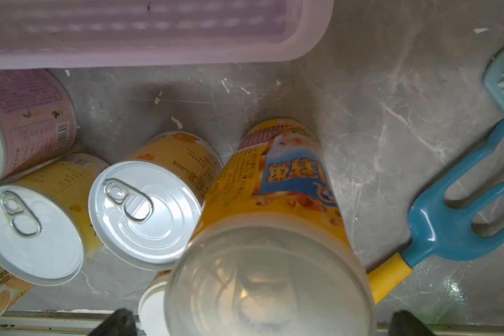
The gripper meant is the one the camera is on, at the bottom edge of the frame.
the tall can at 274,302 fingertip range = 0.021 m
